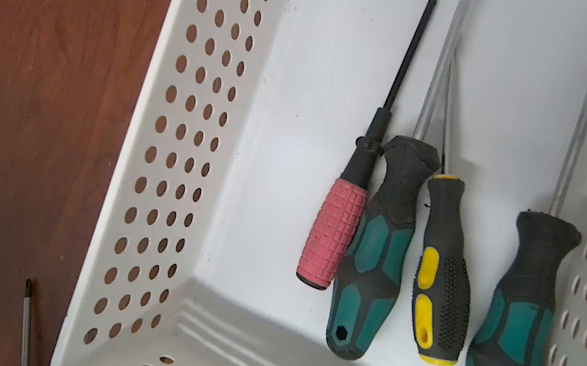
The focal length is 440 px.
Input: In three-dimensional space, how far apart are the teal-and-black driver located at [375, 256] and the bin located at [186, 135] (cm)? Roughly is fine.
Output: It comes to 11 cm.
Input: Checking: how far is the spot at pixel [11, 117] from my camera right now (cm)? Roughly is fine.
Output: Roughly 36 cm from the viewpoint.
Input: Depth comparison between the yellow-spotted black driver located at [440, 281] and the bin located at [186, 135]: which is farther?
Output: The bin is the more distant one.
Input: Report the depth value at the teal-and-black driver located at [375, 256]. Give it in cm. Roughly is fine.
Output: It's 21 cm away.
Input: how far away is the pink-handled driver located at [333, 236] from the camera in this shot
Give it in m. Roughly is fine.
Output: Approximately 0.23 m.
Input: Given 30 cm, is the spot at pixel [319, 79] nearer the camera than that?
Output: yes
